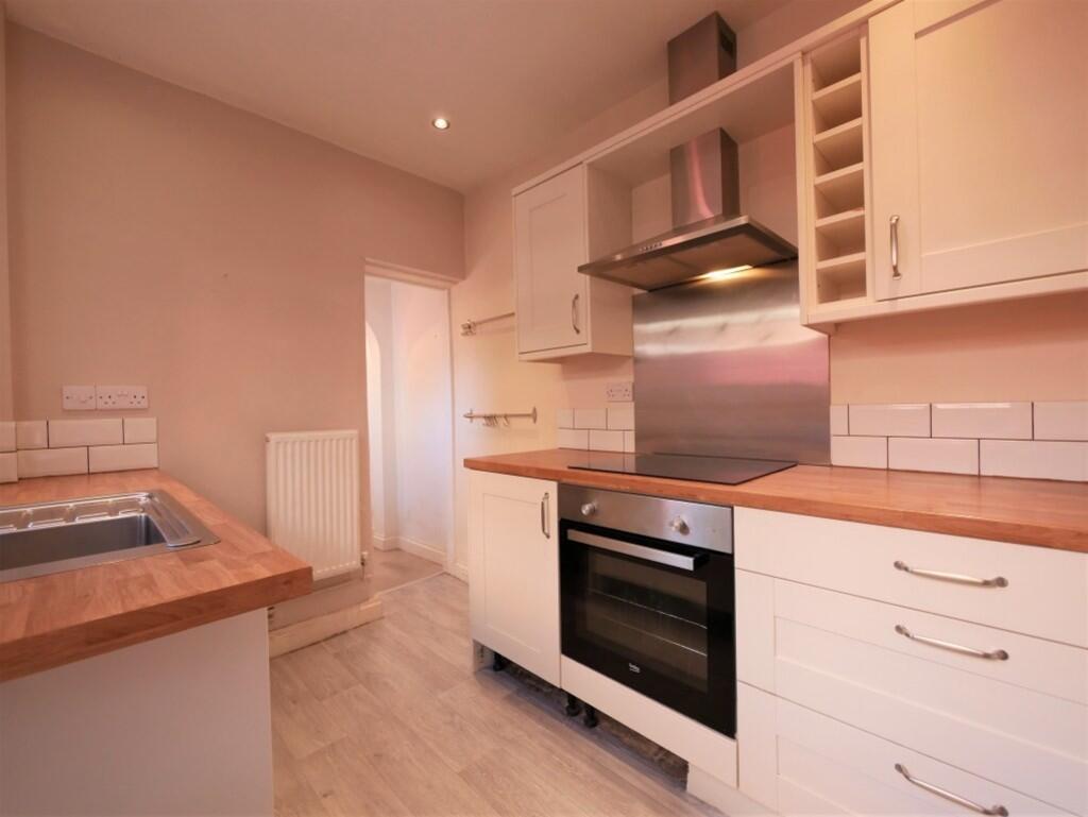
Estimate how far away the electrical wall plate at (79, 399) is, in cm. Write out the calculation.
Opposite edges: (62, 398), (97, 398)
Real span ≈ 13.2 cm
Span in pixels = 97 − 62 = 35 px
Focal length ≈ 440 px
Distance from the camera = focal length × real span ÷ span in pixels = 440 × 13.2 ÷ 35 = 165.9 cm
